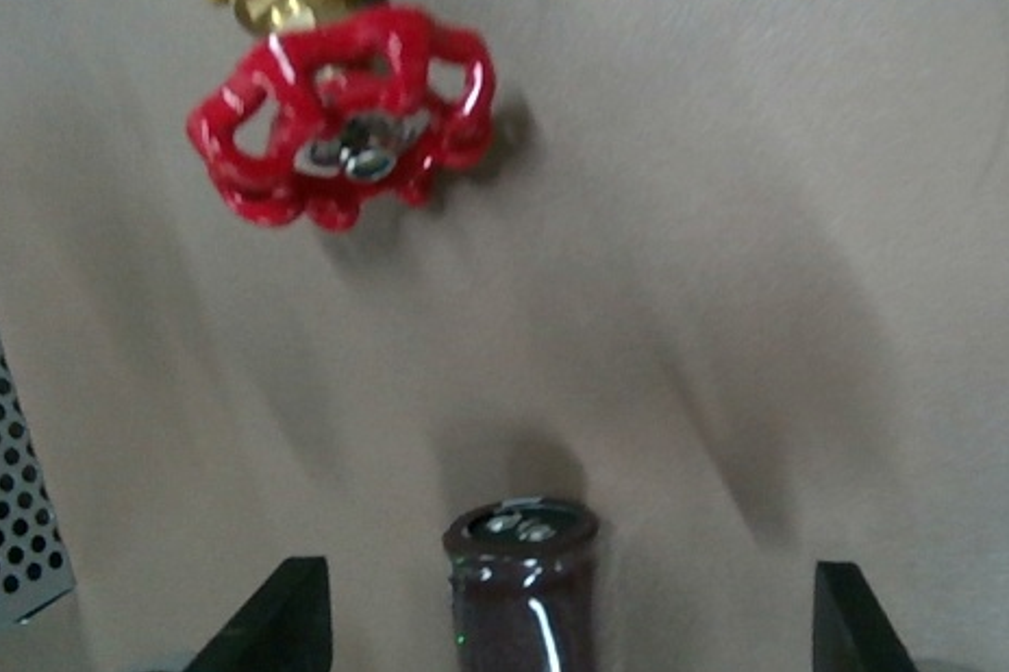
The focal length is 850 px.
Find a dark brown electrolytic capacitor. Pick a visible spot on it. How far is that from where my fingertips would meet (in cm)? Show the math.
Where the fingertips would meet: pixel (571, 608), depth ≈ 16.4 cm
Dark brown electrolytic capacitor: pixel (522, 553), depth ≈ 15.6 cm
Forward = object depth - fingertip depth = 15.6 - 16.4 = -0.8 cm
Right of the fingertips ≈ -0.8 cm
Down from the fingertips ≈ -1.3 cm
Distance = sqrt(forward^2 + right^2 + down^2) = sqrt((-0.8)^2 + (-0.8)^2 + (-1.3)^2) = 1.7 cm
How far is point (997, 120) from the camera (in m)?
0.152
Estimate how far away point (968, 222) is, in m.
0.155
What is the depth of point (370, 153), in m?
0.139
